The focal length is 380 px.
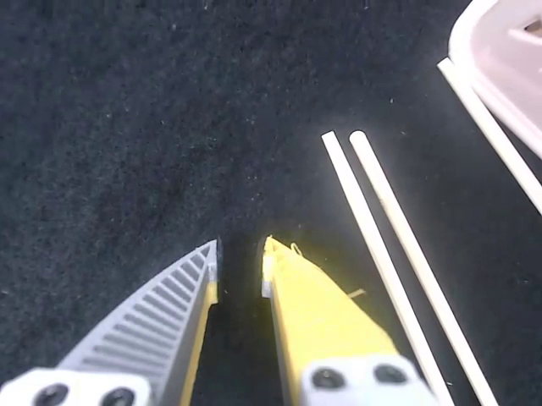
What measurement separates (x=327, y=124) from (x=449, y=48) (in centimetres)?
5.9

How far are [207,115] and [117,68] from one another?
0.110ft

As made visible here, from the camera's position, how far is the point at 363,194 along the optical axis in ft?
0.472

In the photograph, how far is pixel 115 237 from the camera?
0.422ft

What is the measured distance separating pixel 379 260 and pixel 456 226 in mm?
34

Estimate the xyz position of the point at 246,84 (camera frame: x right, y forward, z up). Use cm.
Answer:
(-0.5, 13.8, 4.1)

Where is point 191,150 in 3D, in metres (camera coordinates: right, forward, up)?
(-0.024, 0.134, 0.016)

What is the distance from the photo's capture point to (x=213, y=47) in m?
0.137

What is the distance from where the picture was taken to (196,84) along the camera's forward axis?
0.135 meters

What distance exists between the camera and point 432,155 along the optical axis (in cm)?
14.9

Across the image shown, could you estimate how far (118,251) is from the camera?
0.129 metres

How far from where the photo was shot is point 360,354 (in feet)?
0.264

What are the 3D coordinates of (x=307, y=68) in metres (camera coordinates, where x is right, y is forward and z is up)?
(0.017, 0.142, 0.048)

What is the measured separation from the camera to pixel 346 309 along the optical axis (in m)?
0.097

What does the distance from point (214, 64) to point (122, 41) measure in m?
0.032

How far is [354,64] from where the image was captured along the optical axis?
14.5cm

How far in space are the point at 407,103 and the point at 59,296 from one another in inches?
5.55

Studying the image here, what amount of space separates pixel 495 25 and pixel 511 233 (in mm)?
79
